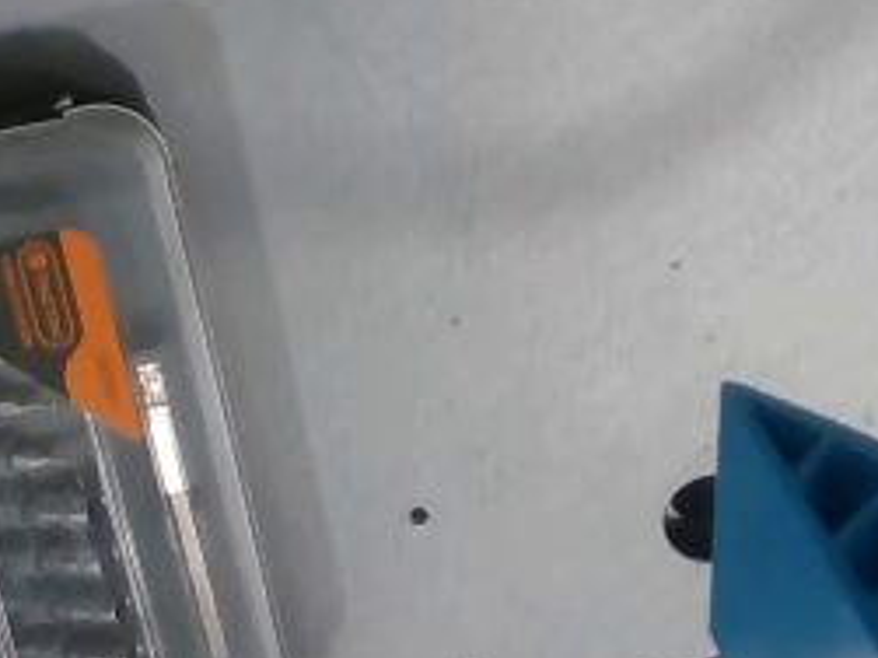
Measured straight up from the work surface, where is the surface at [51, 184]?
0.7 in

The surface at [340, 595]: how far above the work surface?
0.0 in

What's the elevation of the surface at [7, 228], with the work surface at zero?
0.8 in

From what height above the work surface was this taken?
13.8 in

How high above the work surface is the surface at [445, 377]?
0.0 in

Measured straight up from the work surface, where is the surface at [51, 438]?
0.9 in

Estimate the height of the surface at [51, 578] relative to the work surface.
0.9 in

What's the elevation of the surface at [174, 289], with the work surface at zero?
0.8 in

